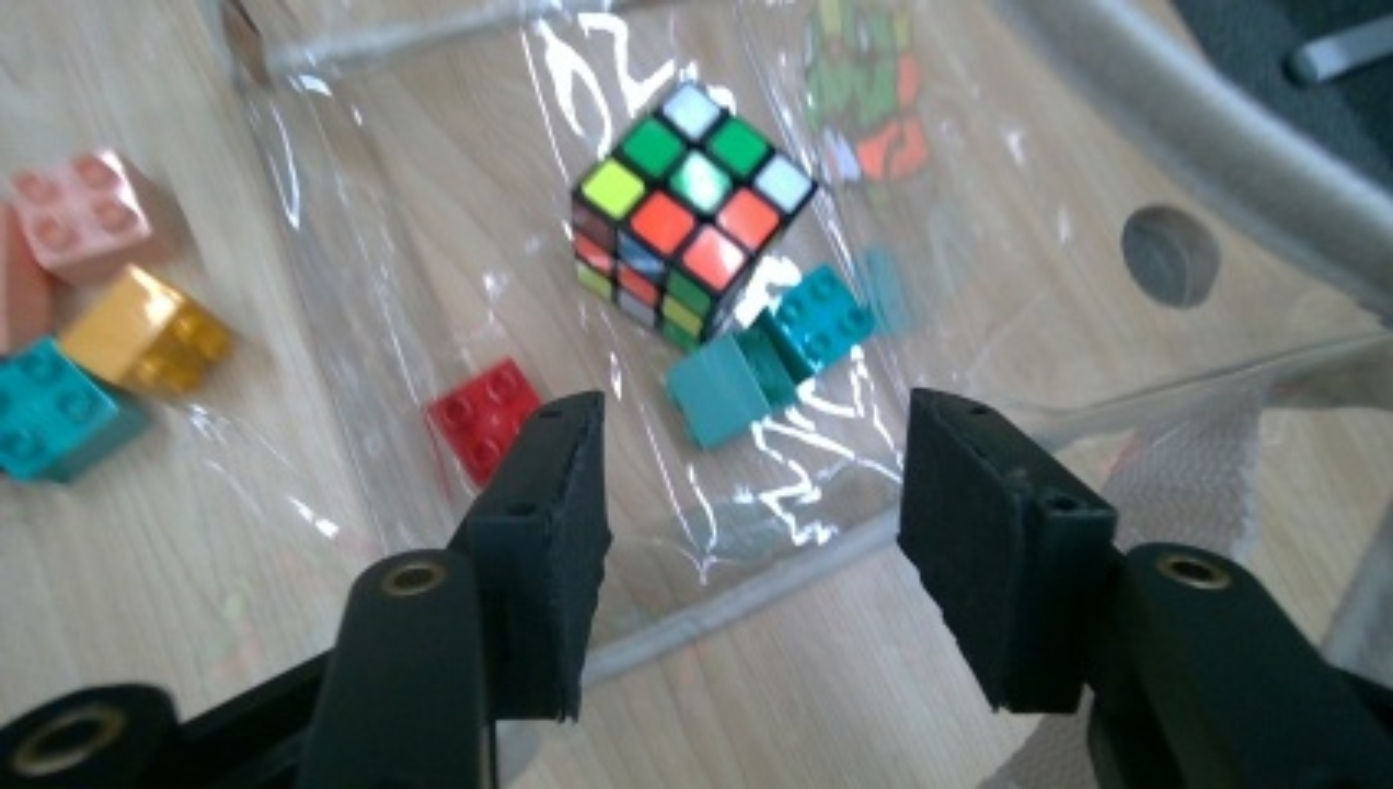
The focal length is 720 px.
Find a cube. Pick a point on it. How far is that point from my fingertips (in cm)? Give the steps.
Where the fingertips would meet: pixel (751, 436), depth: about 11.2 cm
Cube: pixel (691, 215), depth: about 21.5 cm
Forward = object depth - fingertip depth = 21.5 - 11.2 = 10.3 cm
Right of the fingertips: about -1.0 cm
Down from the fingertips: about -6.0 cm
Total distance = sqrt(forward^2 + right^2 + down^2) = sqrt(10.3^2 + (-1.0)^2 + (-6.0)^2) = 12.0 cm
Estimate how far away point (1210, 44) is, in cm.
130.5
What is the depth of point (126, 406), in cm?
21.6
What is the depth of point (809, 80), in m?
0.305
